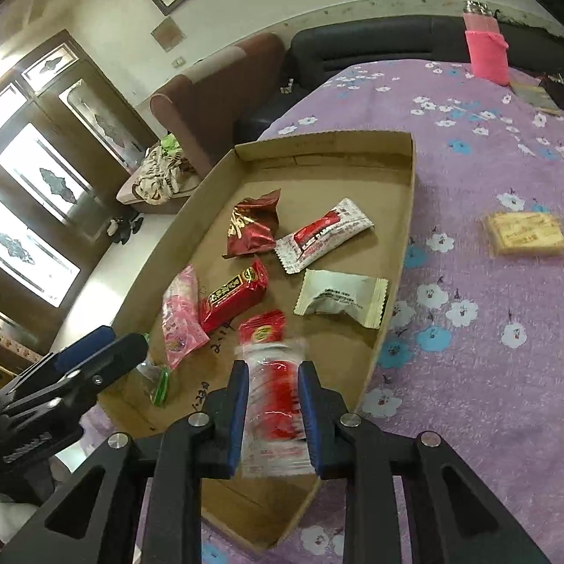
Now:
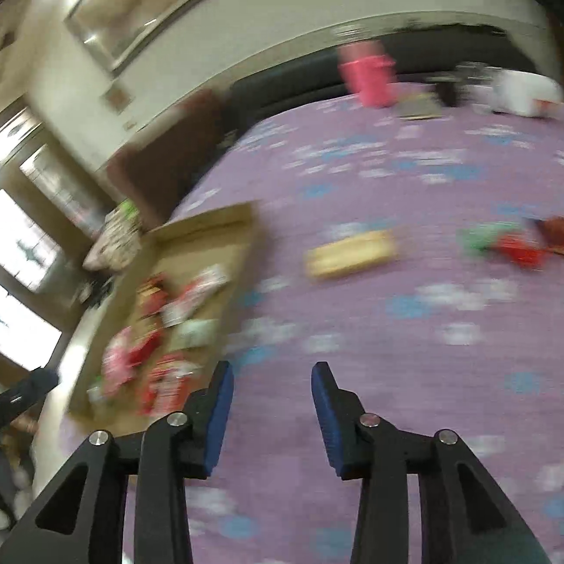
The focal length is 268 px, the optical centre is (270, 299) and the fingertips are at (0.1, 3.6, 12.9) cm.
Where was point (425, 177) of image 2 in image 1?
out of view
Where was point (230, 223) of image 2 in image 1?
[368, 153]
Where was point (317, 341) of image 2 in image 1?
[505, 332]
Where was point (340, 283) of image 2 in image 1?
[519, 263]
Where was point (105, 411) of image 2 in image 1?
[159, 390]
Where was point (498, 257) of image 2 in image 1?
out of view
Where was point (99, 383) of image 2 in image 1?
[150, 347]
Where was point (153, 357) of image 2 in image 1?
[246, 318]
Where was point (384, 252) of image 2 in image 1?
[563, 241]
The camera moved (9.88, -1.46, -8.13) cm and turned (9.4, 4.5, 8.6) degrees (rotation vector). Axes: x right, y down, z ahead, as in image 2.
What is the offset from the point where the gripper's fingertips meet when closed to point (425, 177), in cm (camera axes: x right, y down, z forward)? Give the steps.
In image 1: out of view, so can't triangulate
Estimated depth ≈ 23.9 cm
Right of the camera ≈ 17.3 cm
Down from the camera ≈ -13.6 cm
Offset = (right, down, depth) - fingertips = (17.3, -13.6, 23.9) - (0.1, 3.6, 12.9) = (17.2, -17.2, 11.0) cm
Is that point where the fingertips would close? no
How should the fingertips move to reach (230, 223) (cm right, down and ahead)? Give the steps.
In image 1: (368, 153)
Lens distortion: too large to triangulate
Estimated depth ≈ 32.7 cm
Right of the camera ≈ -5.1 cm
Down from the camera ≈ -9.7 cm
Offset = (right, down, depth) - fingertips = (-5.1, -9.7, 32.7) - (0.1, 3.6, 12.9) = (-5.2, -13.3, 19.8) cm
Is that point where the fingertips would close? no
